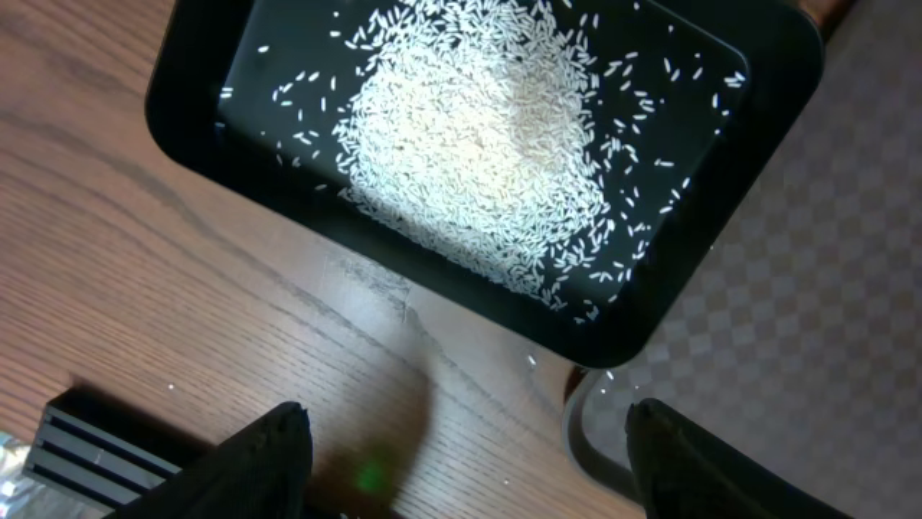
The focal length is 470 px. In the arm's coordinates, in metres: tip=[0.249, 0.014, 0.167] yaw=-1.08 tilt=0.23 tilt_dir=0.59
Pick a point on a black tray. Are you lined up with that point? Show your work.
Black tray: at (764, 30)
Spot straight below the gripper: (470, 250)
Error right in the image ≈ 0.135 m
Error up in the image ≈ 0.113 m
Image right, in the arm's axes = (cos(yaw), sin(yaw)) = (cos(-1.08), sin(-1.08)) = (0.471, -0.882)
Image up, in the arm's axes = (-sin(yaw), cos(yaw)) = (0.882, 0.471)
Move = error right × image right + error up × image up = 0.135 × (0.471, -0.882) + 0.113 × (0.882, 0.471) = (0.163, -0.066) m
Goal = tip + move = (0.249, 0.014) + (0.163, -0.066) = (0.412, -0.052) m
Length of the move = √(0.163² + (-0.066)²) = 0.176 m
Lined up (within 0.02 m)? 0.176 ≥ 0.02, so no
